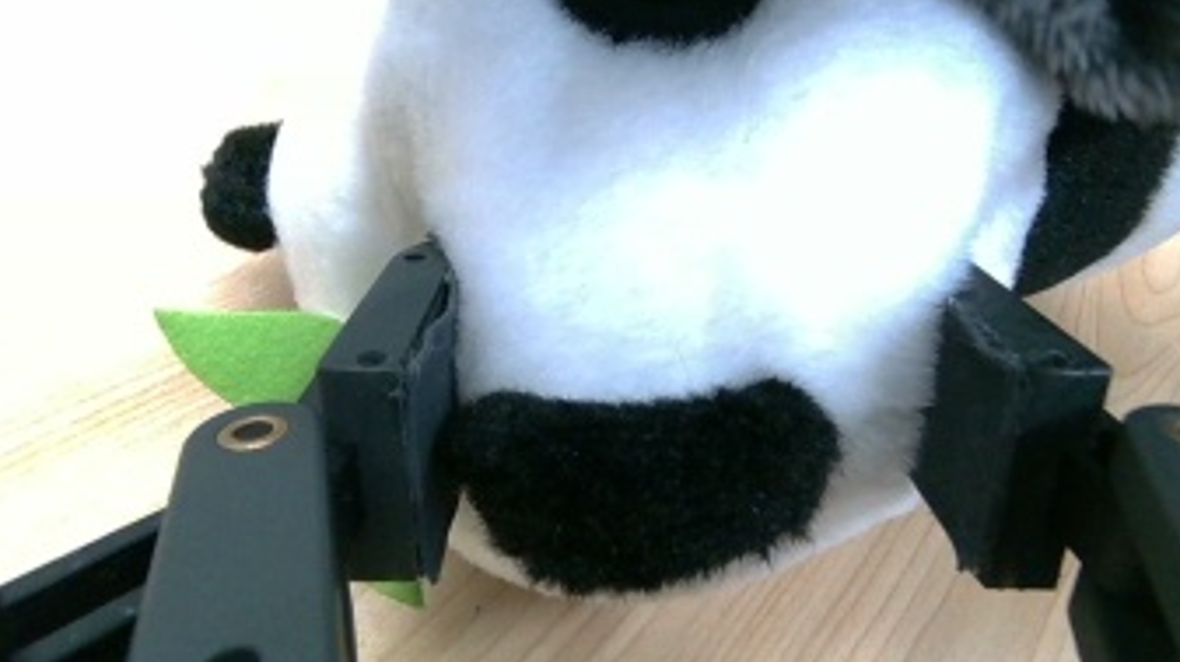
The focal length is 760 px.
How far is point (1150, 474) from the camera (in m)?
0.063
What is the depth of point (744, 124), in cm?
9.5
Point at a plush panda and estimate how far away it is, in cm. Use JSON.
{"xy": [716, 124], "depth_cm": 9.6}
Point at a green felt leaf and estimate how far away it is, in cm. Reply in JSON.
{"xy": [253, 352], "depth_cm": 12.4}
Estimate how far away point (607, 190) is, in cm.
9.9
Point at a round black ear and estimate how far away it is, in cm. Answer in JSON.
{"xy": [236, 208], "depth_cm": 15.4}
